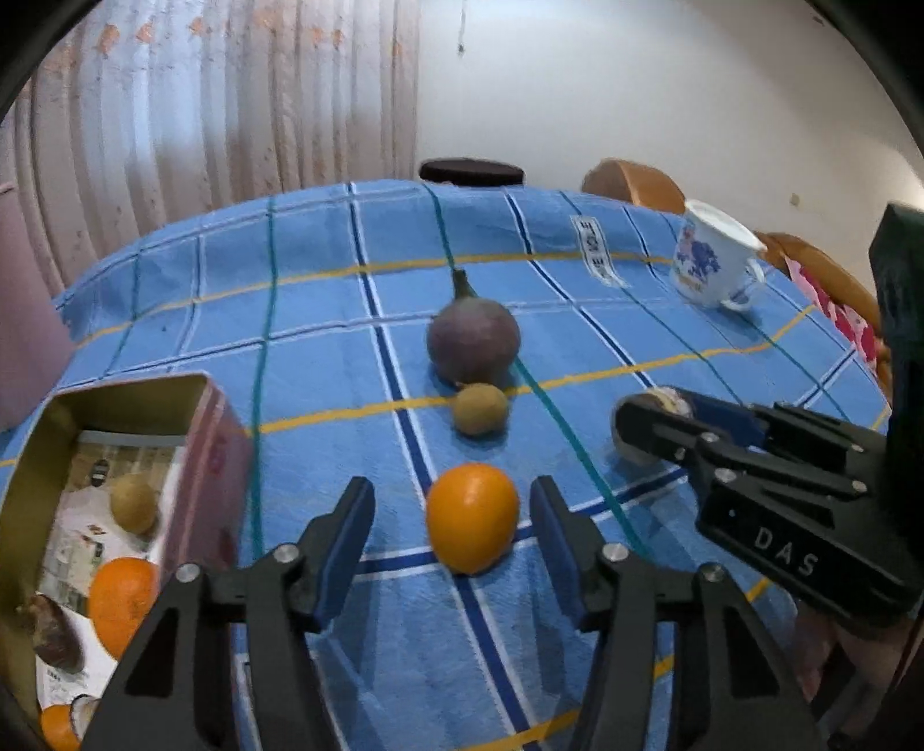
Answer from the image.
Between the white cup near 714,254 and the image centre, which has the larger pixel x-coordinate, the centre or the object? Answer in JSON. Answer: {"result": "the object"}
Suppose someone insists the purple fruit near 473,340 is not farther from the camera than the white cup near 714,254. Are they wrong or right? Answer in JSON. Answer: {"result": "right"}
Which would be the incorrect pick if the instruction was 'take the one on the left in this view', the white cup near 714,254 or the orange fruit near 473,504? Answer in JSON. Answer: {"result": "the white cup"}
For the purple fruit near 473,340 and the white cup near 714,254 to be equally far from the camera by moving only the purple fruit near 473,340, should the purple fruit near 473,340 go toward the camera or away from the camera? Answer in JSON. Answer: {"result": "away from the camera"}
